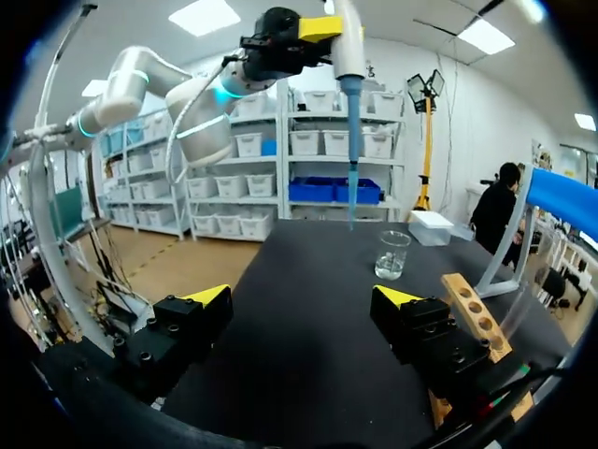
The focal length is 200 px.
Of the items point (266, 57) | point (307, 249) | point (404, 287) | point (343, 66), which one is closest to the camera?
point (343, 66)

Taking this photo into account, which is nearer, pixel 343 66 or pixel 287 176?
pixel 343 66

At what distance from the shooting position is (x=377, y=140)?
5.161 feet

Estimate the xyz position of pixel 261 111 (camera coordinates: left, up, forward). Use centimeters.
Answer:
(41.5, 106.2, 172.6)

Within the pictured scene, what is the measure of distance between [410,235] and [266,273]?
44.6cm

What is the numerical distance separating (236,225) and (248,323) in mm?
1861

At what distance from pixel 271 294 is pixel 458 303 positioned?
0.293 m

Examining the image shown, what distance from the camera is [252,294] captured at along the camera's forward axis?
32.5 centimetres

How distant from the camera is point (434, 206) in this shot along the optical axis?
2.155 metres

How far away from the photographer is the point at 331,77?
1.871 metres

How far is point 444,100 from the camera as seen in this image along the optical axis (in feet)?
5.517

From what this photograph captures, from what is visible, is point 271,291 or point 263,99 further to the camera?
point 263,99

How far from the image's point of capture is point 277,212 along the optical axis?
7.354ft

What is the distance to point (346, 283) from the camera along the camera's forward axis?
1.162 feet

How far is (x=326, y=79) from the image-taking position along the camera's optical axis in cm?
188.9

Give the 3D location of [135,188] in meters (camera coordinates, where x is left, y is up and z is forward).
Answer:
(2.460, 0.446, 2.107)

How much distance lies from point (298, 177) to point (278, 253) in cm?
191.1

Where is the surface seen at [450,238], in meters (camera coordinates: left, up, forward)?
(-0.482, -0.063, 0.509)

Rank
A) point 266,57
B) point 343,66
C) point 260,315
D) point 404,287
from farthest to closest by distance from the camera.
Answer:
1. point 404,287
2. point 260,315
3. point 266,57
4. point 343,66

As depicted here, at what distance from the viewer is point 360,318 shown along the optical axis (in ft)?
0.877

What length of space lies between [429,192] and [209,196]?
263.4 cm

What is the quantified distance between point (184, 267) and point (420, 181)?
9.212 ft

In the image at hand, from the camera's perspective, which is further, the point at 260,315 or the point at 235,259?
the point at 235,259
